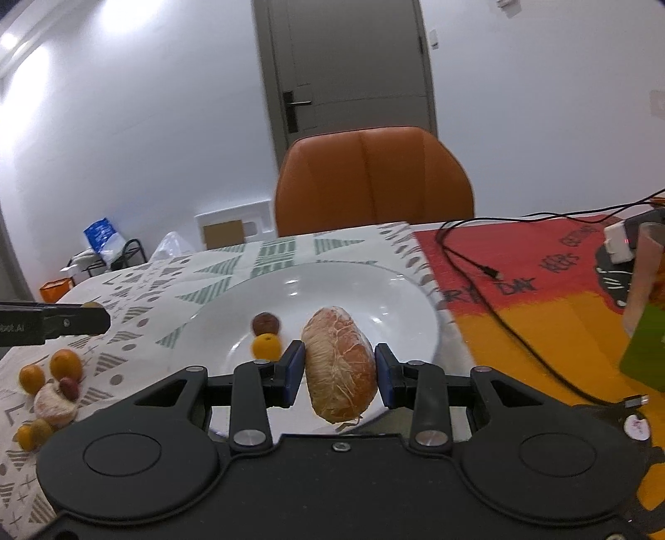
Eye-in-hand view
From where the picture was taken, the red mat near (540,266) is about 32.8 centimetres away.
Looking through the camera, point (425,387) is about 8.0 centimetres away.
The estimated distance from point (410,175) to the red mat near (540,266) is 46.1 centimetres.
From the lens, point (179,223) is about 166.1 centimetres away.
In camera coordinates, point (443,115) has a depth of 137.9 centimetres.
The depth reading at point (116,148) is 140.7 centimetres.
